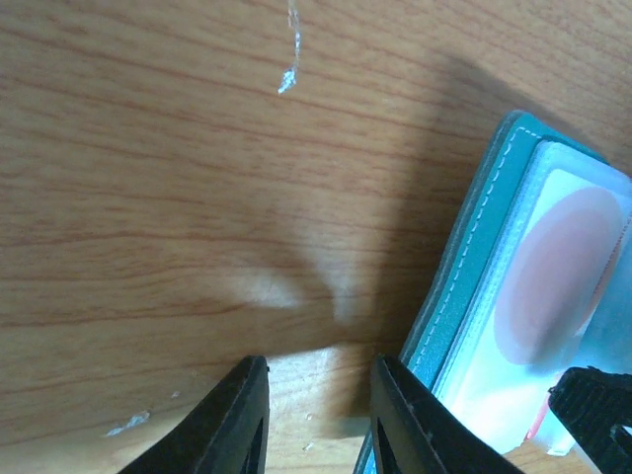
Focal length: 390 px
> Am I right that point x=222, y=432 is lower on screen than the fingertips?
Yes.
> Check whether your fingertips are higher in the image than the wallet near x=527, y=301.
No.
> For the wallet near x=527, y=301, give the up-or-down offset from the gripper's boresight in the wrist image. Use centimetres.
In the gripper frame, the vertical correction needed to align with the wallet near x=527, y=301 is 1.3 centimeters up.
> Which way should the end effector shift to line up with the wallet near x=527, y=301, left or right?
To grasp the wallet near x=527, y=301, the jaws have to slide right.
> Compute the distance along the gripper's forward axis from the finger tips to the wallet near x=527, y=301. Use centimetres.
The fingertips would draw level with the wallet near x=527, y=301 after a forward move of 1.5 centimeters.
